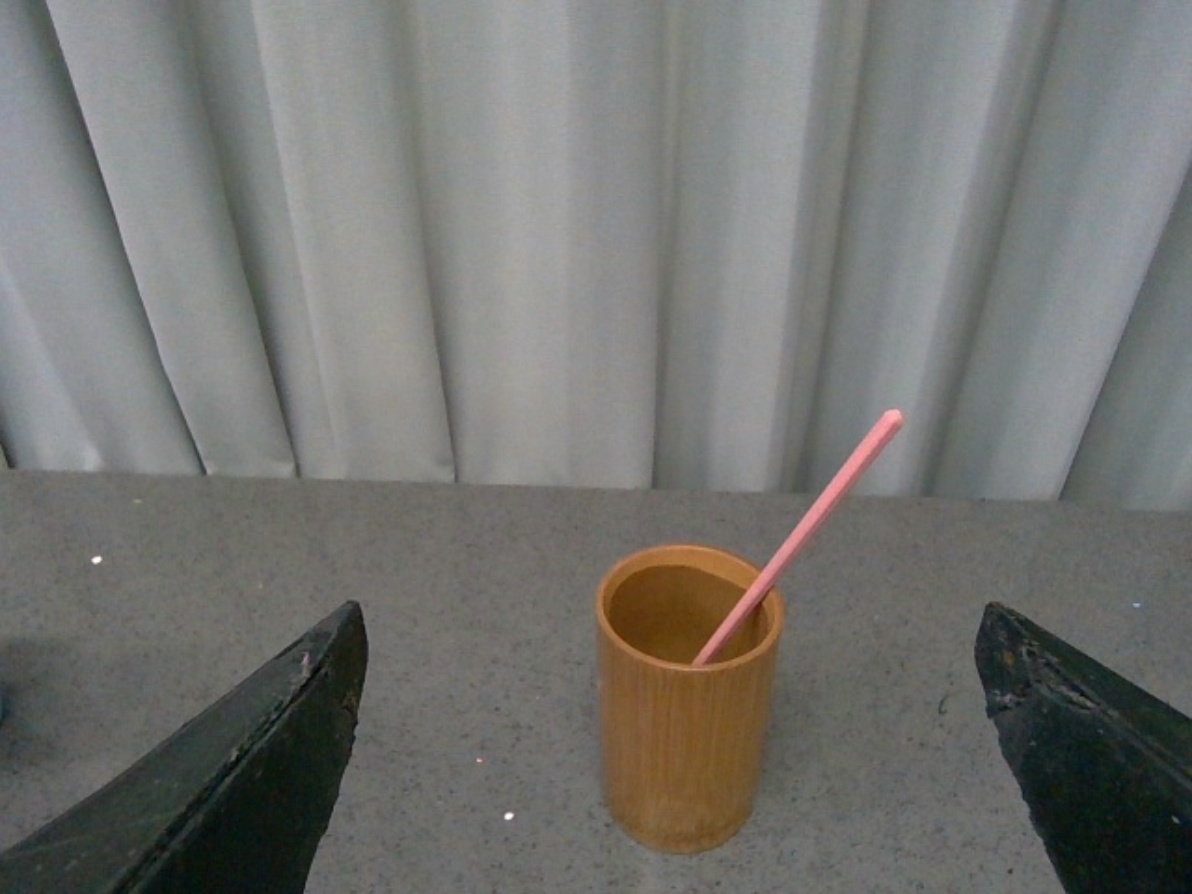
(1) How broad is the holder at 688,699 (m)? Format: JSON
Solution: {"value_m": 0.075}
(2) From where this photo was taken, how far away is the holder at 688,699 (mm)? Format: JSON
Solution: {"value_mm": 303}
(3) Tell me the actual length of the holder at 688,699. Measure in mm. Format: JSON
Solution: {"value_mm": 149}
